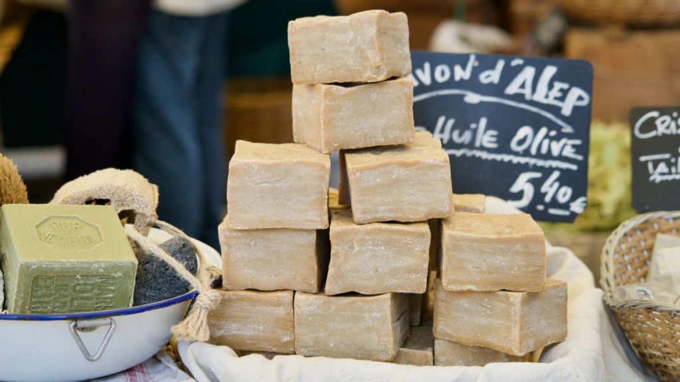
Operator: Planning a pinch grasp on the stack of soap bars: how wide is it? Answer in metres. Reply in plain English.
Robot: Looks like 0.283 m.
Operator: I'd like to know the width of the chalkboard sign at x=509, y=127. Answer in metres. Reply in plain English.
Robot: Roughly 0.204 m.
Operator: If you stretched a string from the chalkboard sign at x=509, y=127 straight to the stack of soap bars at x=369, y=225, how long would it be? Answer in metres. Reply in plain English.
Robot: ~0.254 m
